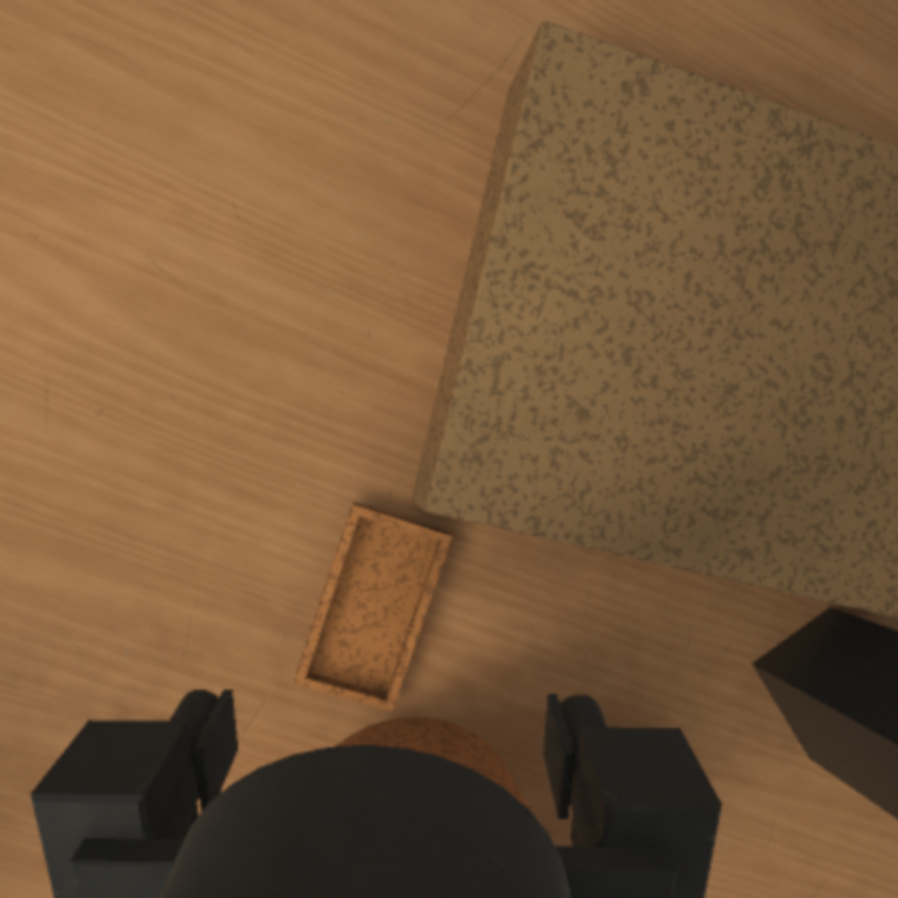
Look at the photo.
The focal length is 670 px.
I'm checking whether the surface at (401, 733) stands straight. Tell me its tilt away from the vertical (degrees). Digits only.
1
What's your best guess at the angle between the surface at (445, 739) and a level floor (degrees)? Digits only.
89
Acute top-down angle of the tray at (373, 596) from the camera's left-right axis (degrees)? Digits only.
71
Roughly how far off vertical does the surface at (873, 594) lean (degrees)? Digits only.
90
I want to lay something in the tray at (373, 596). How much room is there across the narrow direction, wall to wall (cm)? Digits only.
3
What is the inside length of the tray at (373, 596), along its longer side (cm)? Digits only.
7
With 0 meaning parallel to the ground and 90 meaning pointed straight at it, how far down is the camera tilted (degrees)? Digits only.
80
